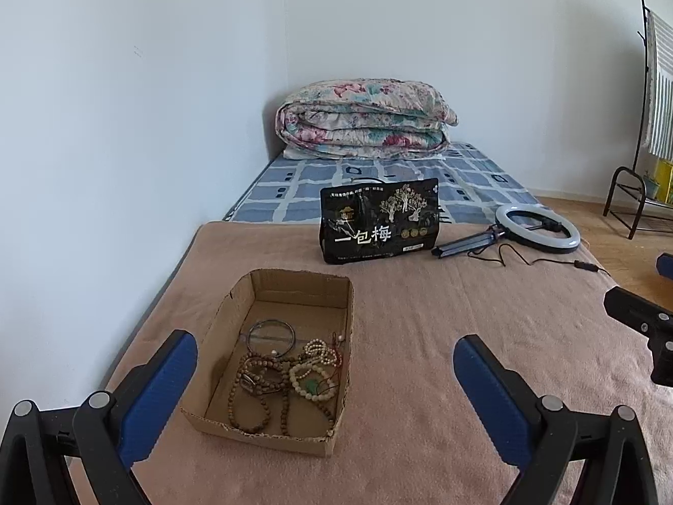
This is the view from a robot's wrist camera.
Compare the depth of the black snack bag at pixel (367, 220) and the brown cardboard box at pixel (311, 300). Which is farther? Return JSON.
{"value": "black snack bag"}

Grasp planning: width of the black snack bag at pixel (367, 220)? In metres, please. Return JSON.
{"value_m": 0.149}

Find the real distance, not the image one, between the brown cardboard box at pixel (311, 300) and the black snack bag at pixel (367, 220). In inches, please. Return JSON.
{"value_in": 7.4}

